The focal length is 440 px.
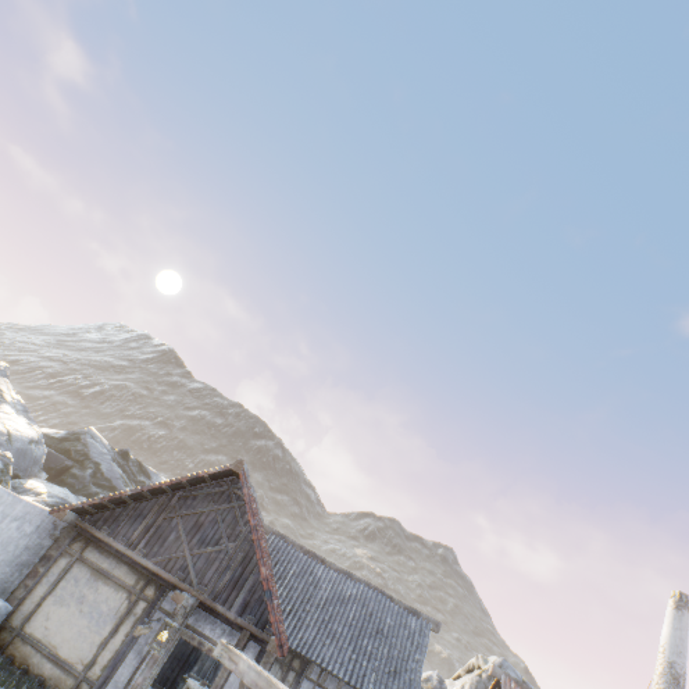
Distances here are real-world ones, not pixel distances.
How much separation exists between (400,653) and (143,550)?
381 inches

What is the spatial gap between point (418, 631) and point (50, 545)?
12272 mm

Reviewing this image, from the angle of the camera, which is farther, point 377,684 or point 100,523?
point 377,684

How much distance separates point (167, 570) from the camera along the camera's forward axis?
9.90 m

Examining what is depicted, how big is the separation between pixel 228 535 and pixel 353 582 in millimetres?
7968

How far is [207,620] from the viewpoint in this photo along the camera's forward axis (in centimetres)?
962

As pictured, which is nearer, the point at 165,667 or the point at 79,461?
the point at 165,667

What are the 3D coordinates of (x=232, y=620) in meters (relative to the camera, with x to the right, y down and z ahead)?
(-2.50, 6.23, 9.41)

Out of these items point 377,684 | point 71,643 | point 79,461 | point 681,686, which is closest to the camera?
point 71,643

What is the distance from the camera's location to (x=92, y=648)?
9140 millimetres

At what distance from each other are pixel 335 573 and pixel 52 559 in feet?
32.5

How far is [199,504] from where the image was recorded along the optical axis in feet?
35.4

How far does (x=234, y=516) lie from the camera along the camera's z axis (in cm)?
1071

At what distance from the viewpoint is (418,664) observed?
553 inches

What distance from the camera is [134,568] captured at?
10.1m

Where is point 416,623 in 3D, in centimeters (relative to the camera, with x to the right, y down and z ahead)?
(265, 1044, 1554)

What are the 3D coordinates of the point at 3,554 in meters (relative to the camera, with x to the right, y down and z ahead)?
(-7.47, 4.68, 9.40)

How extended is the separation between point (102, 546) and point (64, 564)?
2.82 feet

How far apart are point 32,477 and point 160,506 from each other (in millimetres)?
15019

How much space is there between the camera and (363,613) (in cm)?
1512

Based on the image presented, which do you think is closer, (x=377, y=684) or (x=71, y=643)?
(x=71, y=643)

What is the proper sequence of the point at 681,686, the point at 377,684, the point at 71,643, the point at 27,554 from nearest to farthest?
the point at 71,643, the point at 27,554, the point at 377,684, the point at 681,686

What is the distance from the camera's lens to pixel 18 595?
31.4ft
